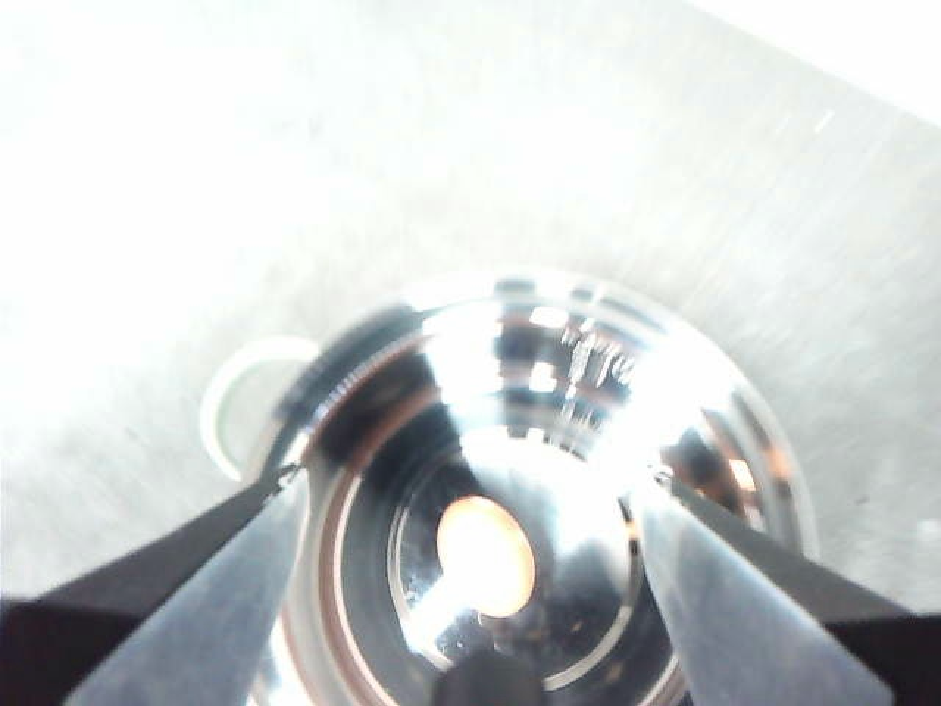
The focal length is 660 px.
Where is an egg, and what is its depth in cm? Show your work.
Position in the image: (485, 553)
Endpoints: (457, 499), (514, 613)
Size in the image = √((514 - 457)² + (613 - 499)²) = 127 px
Actual size ≈ 6.6 cm
Depth = focal length · actual size / size in the image = 660 · 6.6 / 127 = 34.3 cm
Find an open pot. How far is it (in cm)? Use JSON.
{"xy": [544, 487], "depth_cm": 36.9}
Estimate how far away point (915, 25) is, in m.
0.455
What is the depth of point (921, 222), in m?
0.454
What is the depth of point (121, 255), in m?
0.477
